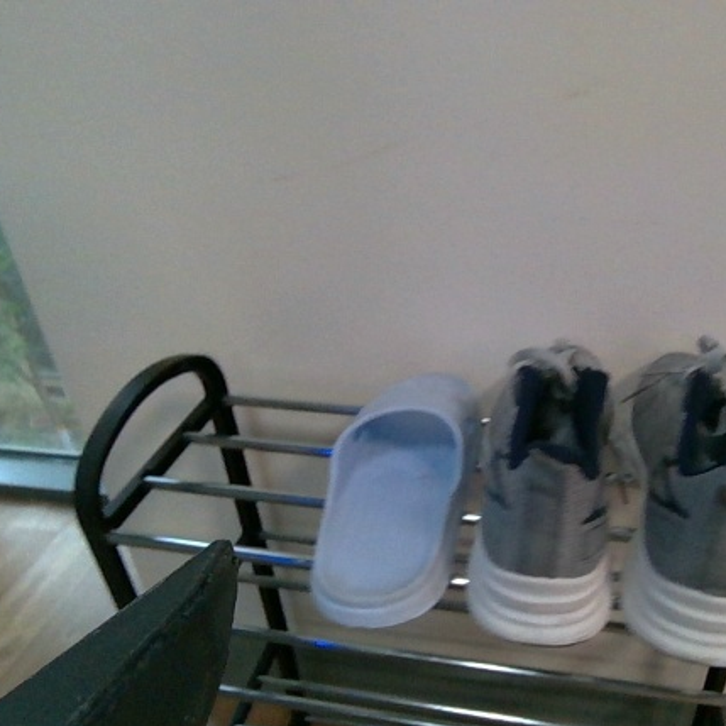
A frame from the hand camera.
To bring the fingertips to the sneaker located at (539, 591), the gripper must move 3.4cm right, 20.1cm down and 19.7cm forward.
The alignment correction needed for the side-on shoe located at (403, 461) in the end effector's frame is 4.9cm left and 19.1cm down.
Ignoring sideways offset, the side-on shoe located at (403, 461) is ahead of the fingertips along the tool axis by 31.0cm.
